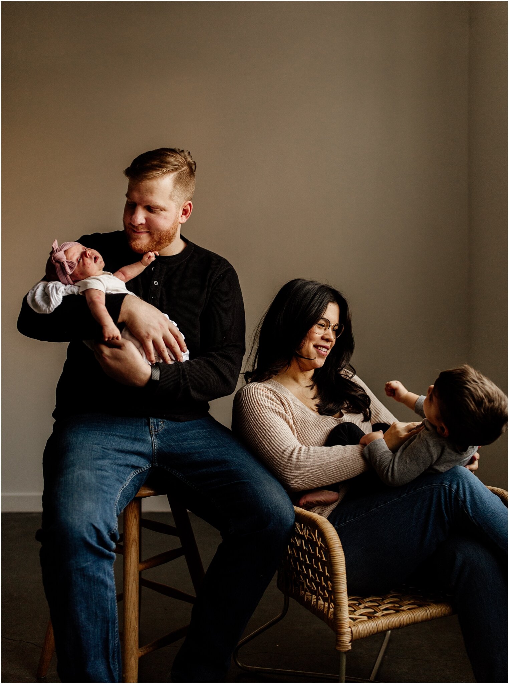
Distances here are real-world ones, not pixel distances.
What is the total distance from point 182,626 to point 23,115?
3135mm

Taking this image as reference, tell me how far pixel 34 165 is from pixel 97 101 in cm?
56

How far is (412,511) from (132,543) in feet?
2.44

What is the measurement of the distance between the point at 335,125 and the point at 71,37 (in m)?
1.75

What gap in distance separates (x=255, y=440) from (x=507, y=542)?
66 centimetres

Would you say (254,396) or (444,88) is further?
(444,88)

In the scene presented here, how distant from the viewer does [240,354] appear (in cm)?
171

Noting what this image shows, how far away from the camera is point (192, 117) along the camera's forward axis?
348 centimetres

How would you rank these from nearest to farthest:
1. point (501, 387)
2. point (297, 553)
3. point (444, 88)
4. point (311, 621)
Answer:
point (297, 553) → point (311, 621) → point (501, 387) → point (444, 88)

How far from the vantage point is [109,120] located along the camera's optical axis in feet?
11.6

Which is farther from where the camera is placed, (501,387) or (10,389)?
(10,389)

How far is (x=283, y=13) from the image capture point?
3.43m

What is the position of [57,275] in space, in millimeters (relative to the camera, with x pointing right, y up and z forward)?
(-559, 190, 1613)

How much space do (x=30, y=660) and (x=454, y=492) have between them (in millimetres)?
1469

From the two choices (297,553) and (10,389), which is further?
(10,389)

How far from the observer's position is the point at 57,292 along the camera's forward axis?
154 centimetres

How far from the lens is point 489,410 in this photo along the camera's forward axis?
4.20ft

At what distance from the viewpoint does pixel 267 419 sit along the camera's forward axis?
1.57 m

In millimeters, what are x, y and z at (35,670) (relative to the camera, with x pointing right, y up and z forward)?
(-691, -1037, 1797)

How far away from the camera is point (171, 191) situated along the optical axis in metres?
1.66

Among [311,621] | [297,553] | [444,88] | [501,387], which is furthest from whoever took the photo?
[444,88]

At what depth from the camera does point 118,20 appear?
11.6ft

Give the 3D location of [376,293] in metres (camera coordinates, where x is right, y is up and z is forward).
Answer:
(0.73, 0.29, 3.38)
